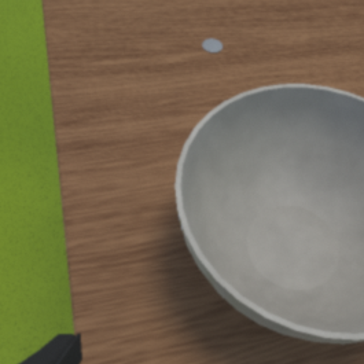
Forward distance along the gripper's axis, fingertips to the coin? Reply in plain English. Looks like 31.9 centimetres.
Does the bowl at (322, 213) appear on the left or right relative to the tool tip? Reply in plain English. right
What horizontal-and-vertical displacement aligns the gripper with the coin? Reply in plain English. Roughly 1.9 centimetres to the left and 14.5 centimetres up.
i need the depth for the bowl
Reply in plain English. It's about 31.1 centimetres away.
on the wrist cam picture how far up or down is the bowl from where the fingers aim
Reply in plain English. Offset is 0.3 centimetres up.
